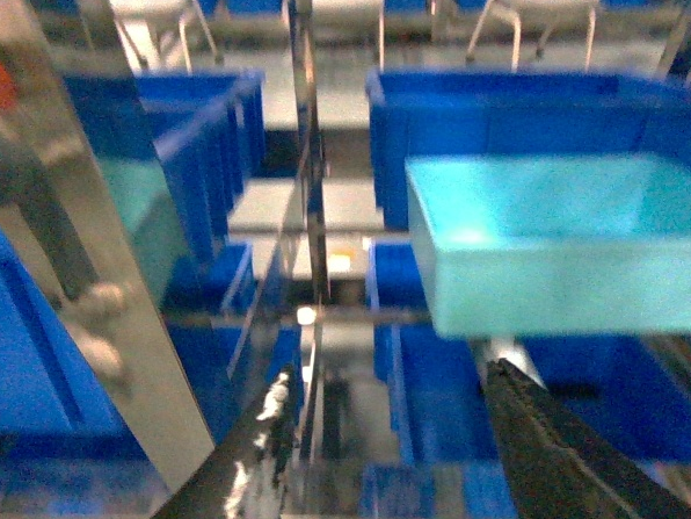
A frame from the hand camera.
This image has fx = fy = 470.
[request] Looking at this photo, what's the depth of the spot at (139, 403), in centimeters? Just the number.
[reply] 20.4
[request] Now determine: the spot at (317, 199) or the spot at (671, 511), which is farther from the camera?
[reply] spot at (317, 199)
[request] depth from camera for the spot at (215, 244)
Use centimeters. Just the number.
[reply] 57.3
